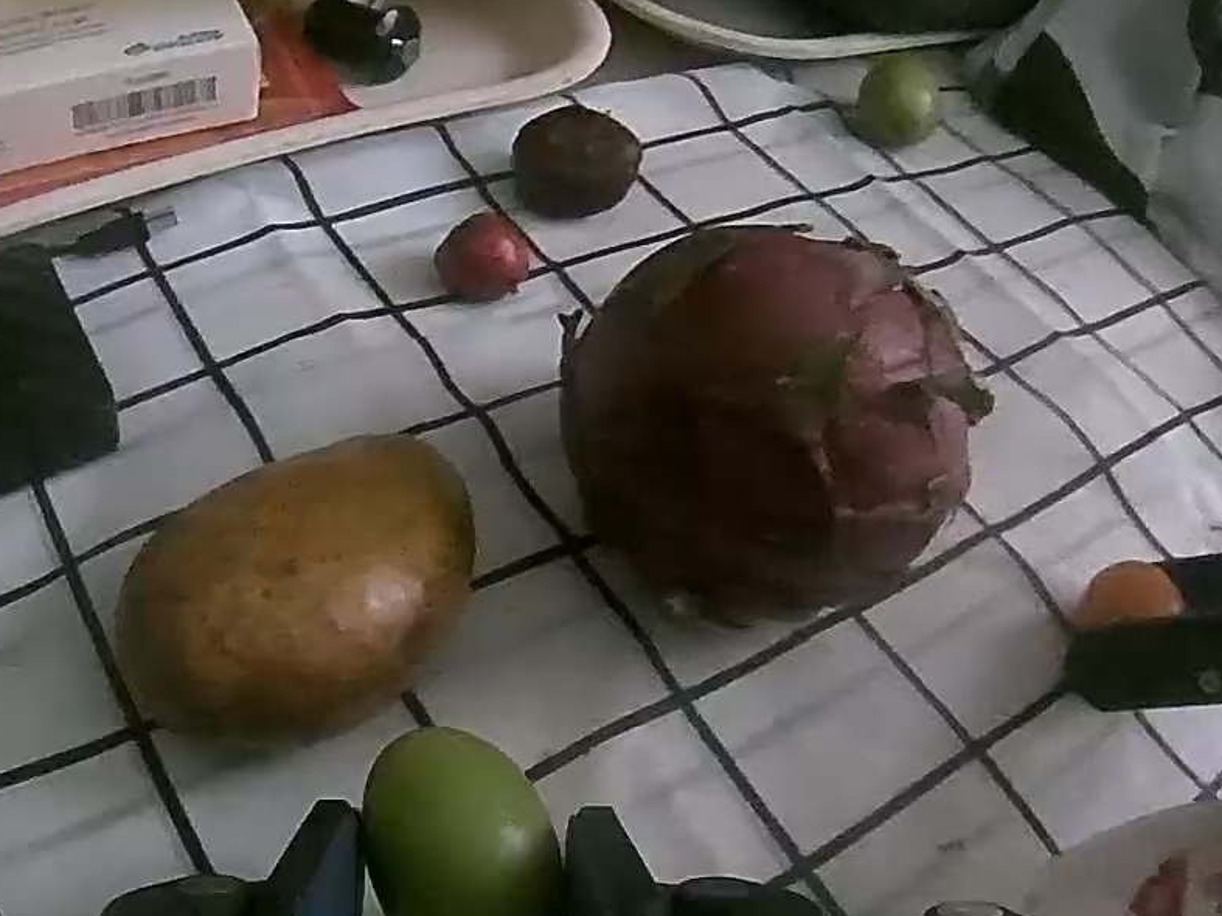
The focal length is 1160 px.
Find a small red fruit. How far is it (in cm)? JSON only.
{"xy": [479, 260], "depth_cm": 27.2}
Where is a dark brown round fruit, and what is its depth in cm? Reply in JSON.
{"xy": [573, 160], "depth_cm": 29.4}
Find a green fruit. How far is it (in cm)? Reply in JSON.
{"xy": [461, 854], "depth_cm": 14.3}
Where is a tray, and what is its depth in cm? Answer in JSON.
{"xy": [514, 28], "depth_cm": 35.0}
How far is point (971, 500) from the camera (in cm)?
25.6
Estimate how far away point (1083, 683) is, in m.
0.221
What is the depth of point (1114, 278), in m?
0.321
